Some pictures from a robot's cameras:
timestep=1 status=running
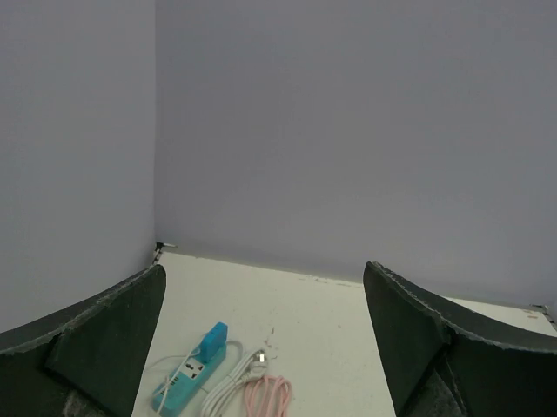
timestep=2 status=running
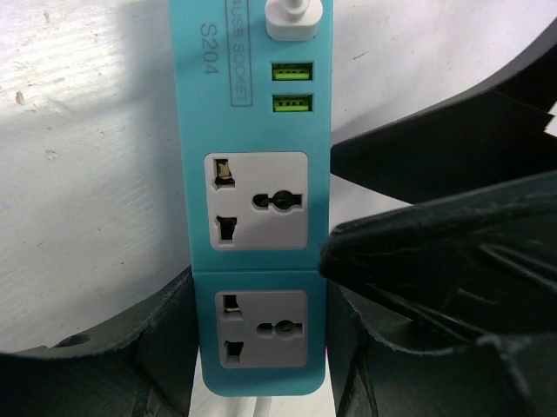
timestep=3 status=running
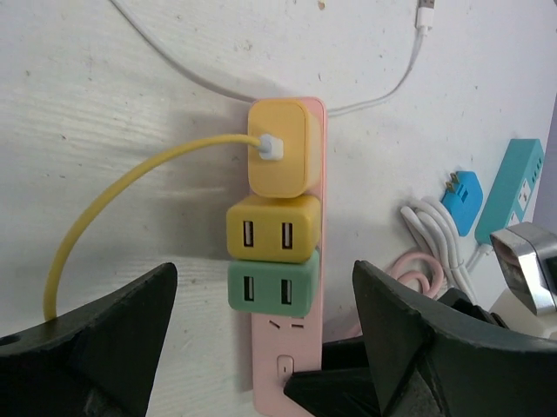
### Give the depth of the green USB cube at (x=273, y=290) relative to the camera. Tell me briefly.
That's 157 mm.

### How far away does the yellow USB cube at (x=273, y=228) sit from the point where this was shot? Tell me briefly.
Looks like 152 mm.

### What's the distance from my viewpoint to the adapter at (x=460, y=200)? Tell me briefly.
It's roughly 364 mm from the lens.

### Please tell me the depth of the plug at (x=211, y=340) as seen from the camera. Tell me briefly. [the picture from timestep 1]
Roughly 607 mm from the viewpoint.

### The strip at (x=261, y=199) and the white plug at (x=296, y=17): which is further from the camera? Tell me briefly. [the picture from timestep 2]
The strip sits farther back.

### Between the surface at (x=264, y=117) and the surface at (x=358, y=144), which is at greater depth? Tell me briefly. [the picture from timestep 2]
The surface at (x=358, y=144) is more distant.

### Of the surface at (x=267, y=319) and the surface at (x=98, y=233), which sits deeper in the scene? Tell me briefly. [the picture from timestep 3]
The farther one is the surface at (x=267, y=319).

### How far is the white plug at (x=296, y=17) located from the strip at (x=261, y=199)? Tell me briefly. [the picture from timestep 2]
Looks like 56 mm.

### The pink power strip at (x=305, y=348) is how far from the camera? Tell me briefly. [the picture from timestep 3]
It's roughly 208 mm from the lens.

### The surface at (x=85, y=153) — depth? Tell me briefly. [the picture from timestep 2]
Looks like 118 mm.

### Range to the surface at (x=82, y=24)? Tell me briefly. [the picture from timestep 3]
150 mm.

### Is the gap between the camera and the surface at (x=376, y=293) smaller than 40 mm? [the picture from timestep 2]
no

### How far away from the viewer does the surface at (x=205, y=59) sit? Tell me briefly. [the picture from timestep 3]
The camera is 187 mm from the surface at (x=205, y=59).

